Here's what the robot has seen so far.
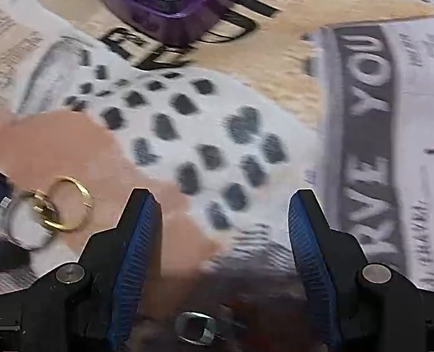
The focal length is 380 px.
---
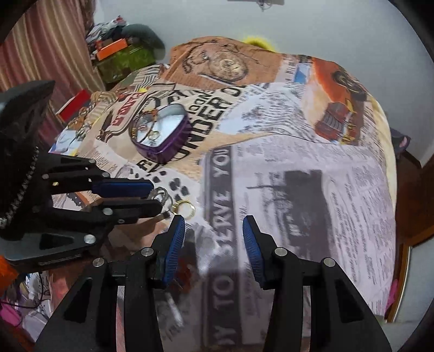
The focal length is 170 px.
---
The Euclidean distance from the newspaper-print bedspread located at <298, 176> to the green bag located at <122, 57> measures 1632 mm.
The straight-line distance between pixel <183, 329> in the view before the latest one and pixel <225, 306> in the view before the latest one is 14 mm.
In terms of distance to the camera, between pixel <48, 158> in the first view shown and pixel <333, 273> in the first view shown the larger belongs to pixel <48, 158> in the first view shown.
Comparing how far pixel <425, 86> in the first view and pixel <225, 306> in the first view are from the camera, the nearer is pixel <225, 306> in the first view.
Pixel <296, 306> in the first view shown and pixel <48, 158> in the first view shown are 98 mm apart.
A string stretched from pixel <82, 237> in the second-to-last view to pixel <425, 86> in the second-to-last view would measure 140 mm.
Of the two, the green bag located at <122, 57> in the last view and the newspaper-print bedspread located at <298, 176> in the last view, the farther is the green bag.
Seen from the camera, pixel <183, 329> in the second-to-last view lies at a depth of 109 mm.
